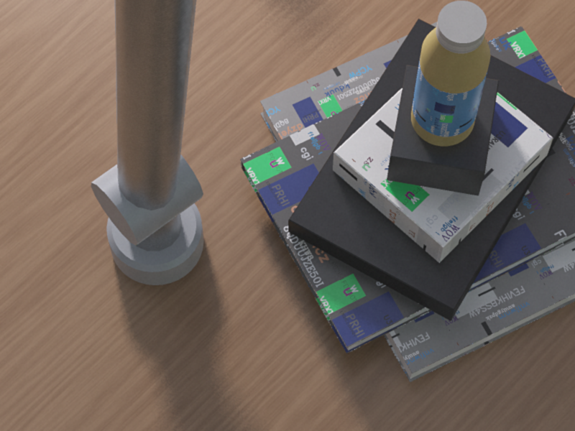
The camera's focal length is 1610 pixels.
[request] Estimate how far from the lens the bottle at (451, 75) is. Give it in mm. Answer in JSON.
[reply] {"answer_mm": 1009}
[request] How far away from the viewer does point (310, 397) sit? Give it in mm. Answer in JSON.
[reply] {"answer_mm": 1164}
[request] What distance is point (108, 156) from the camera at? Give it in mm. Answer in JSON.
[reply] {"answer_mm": 1239}
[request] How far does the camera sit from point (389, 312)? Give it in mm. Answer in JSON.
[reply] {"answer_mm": 1151}
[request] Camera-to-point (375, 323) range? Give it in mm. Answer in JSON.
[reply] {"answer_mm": 1147}
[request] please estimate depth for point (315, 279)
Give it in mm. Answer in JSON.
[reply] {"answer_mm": 1161}
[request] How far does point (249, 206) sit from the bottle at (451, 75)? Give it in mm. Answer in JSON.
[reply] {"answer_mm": 264}
